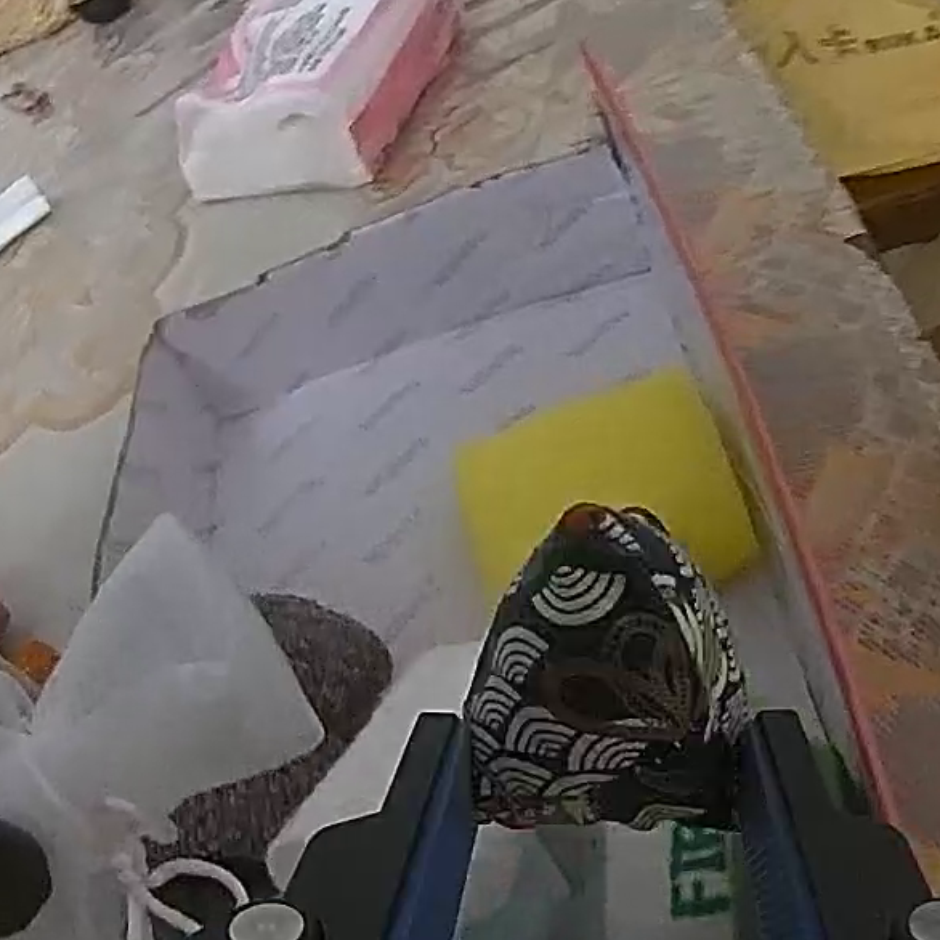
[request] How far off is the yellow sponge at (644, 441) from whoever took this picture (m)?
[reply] Estimated at 0.25 m.
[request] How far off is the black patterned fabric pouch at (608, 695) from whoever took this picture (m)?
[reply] Estimated at 0.11 m.
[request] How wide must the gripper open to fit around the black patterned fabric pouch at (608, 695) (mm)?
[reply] Probably around 30 mm.
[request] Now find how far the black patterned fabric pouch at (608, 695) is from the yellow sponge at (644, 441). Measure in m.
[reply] 0.14 m
